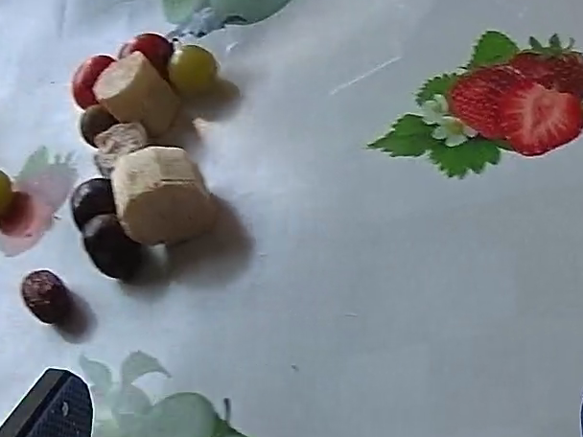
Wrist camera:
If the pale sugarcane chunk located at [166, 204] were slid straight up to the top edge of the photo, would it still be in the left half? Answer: yes
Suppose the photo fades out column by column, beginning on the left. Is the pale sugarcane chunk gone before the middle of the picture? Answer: yes
